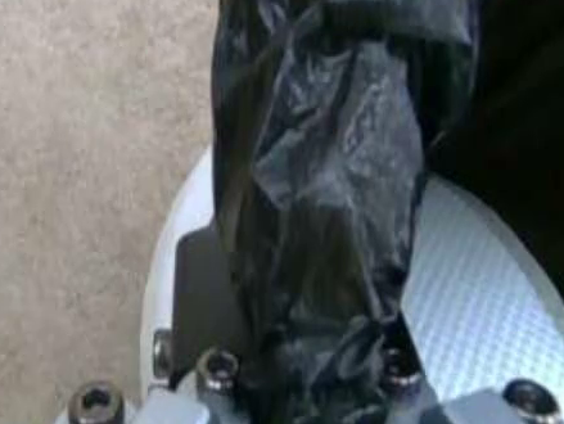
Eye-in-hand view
the spot at (28, 420)-the black bag seen at (324, 184) closer to camera: The black bag seen at (324, 184)
far object the spot at (28, 422) vs the spot at (306, 261): The spot at (28, 422)
straight-line distance the spot at (28, 422) to the black bag seen at (324, 184): 34.6 cm
depth of the spot at (301, 203): 9.5 cm
distance from camera to the spot at (48, 301): 40.0 cm
lens-to-spot at (298, 192) distance: 9.5 cm
the spot at (103, 197) distance from viewpoint: 43.2 cm
